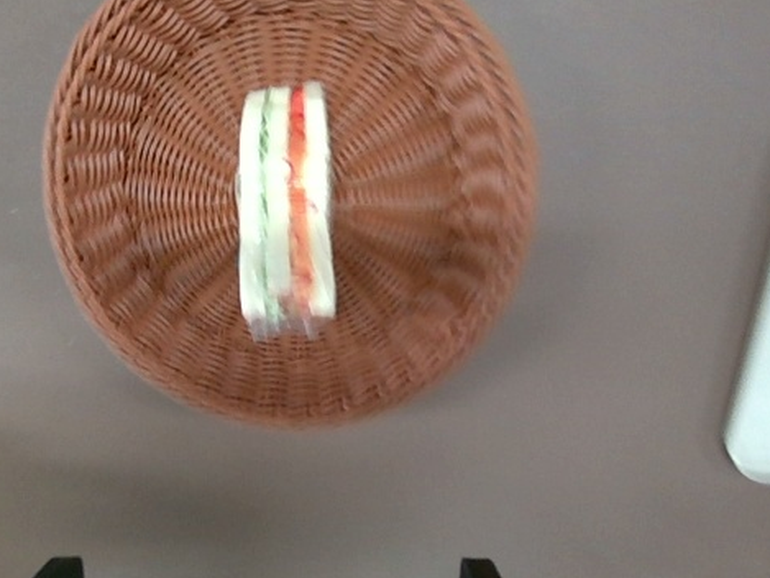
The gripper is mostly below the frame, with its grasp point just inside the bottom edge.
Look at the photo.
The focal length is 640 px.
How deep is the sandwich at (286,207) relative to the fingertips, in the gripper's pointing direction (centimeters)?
20.0 cm along the approach axis.

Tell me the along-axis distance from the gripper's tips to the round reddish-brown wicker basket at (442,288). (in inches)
Looks like 10.9 in.

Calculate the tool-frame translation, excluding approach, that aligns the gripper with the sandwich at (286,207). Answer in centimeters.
Shift 0.7 cm to the left and 10.5 cm up.

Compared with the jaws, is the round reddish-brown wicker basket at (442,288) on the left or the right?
From what I can see, right.

